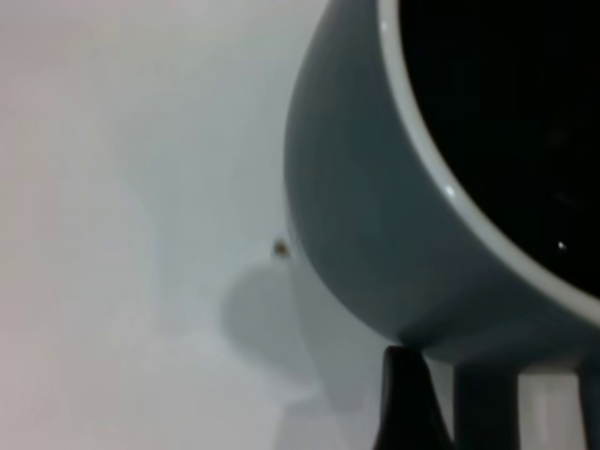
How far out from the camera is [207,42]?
6.89 inches

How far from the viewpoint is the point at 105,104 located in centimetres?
16.9

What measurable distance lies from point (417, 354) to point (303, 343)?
51mm

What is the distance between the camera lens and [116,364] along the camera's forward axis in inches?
6.19

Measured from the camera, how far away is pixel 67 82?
0.169 metres

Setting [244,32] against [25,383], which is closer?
[25,383]

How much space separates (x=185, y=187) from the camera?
167 mm

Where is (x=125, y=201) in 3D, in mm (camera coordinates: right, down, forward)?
(-49, -8, 165)

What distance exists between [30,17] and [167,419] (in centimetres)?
12.4

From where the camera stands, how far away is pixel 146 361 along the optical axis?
0.519 feet

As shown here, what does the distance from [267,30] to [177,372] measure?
4.18 inches

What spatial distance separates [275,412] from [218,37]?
0.370 feet

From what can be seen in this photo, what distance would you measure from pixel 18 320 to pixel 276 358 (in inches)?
2.80

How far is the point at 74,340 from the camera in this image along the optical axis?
157 millimetres

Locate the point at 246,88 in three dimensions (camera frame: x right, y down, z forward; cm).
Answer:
(-1.5, -4.3, 17.4)

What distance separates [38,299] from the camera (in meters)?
0.158

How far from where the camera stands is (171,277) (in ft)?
0.533

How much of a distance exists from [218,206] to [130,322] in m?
0.041

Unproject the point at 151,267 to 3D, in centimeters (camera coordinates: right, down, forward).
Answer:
(-4.1, 1.1, 16.2)
